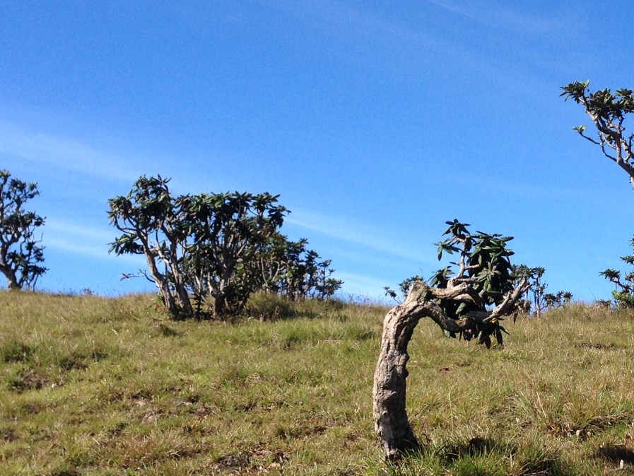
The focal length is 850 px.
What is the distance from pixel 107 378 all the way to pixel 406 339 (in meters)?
6.42

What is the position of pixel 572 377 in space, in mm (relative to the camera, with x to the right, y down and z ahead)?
(4175, 2297, 13672)

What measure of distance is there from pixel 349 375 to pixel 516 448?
183 inches

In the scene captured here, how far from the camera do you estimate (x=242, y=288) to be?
2089cm

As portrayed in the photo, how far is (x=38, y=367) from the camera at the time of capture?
16501mm

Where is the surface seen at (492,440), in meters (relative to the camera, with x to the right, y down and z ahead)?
(2.24, 2.56, 10.76)

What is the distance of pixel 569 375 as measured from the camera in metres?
13.8

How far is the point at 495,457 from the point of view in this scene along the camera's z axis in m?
10.2

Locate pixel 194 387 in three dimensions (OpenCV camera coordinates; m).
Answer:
(-1.91, 2.41, 14.68)

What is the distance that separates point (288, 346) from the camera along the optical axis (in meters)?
17.3

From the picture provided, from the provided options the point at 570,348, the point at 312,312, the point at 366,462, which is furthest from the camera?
the point at 312,312

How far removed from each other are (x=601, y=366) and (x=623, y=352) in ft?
4.30

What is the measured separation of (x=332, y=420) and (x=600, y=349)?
20.7ft

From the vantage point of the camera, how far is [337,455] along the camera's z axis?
11314 mm

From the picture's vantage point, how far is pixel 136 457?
12.1 meters

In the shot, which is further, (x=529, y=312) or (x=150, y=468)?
(x=529, y=312)

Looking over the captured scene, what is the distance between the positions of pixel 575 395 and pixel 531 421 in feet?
3.27

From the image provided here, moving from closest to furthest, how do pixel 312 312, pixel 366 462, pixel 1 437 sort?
pixel 366 462
pixel 1 437
pixel 312 312

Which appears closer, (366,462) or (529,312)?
(366,462)

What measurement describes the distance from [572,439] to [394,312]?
2869 mm

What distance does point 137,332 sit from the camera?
1897cm

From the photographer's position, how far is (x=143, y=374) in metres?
15.5

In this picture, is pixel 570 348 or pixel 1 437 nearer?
pixel 1 437
